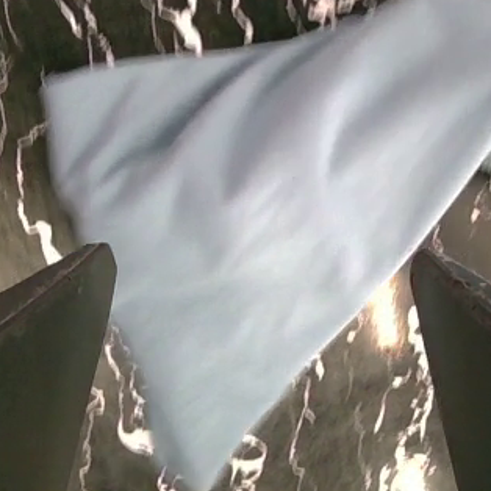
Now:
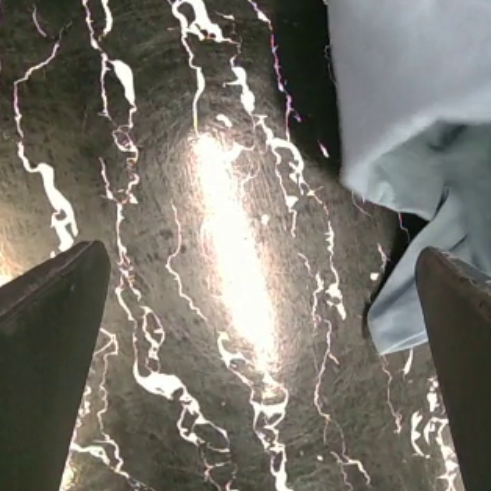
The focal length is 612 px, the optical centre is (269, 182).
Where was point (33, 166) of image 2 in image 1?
[32, 224]
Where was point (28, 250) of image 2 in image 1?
hidden
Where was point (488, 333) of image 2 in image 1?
on the gripper
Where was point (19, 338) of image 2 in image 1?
on the gripper
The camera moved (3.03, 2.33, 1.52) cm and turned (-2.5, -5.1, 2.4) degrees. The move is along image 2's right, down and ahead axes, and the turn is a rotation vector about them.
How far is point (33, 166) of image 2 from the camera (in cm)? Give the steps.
Match in image 1: (32, 224)
Lens distortion: small
With the camera's turn undone = (32, 224) rotated by (2.5, 5.1, -2.4) degrees = (95, 205)
Shift in x = 95 - 33 = 62 px
Pixels from centre = 95 - 269 = -174 px
Depth = (focal length * move right - pixels from centre * move ahead) / shift = (612 * 3.03 - (-174) * 1.52) / 62 = (1854.36 - (-264.48)) / 62 = 2118.84 / 62 = 34.2 cm
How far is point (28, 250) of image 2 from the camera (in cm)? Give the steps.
Match in image 1: hidden, so can't triangulate
Depth by eye ≈ 35.0 cm
